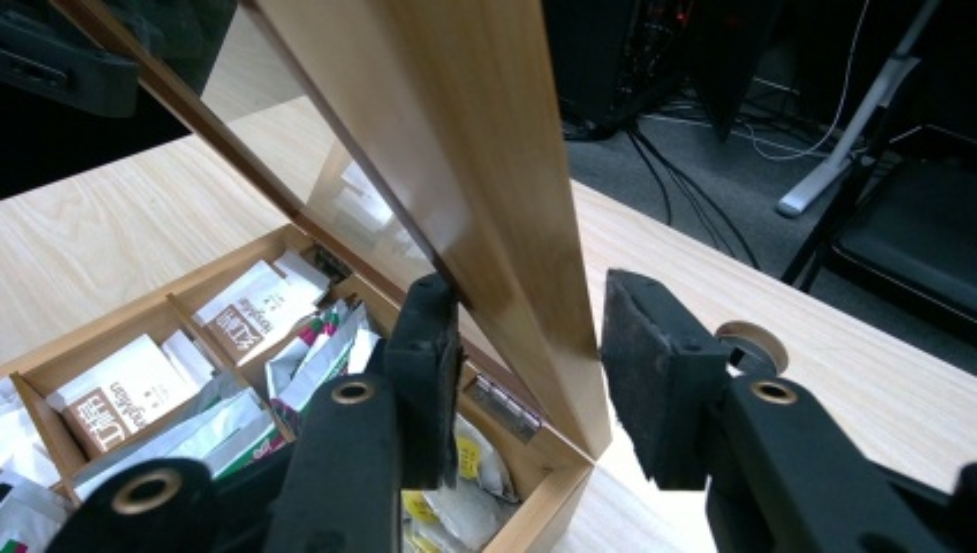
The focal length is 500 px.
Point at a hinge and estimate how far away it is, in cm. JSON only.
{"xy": [517, 420], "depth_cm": 22.3}
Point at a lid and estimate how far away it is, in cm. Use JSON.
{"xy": [425, 77], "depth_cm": 4.5}
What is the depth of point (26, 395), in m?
0.22
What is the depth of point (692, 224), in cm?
146.1
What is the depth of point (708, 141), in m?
1.80
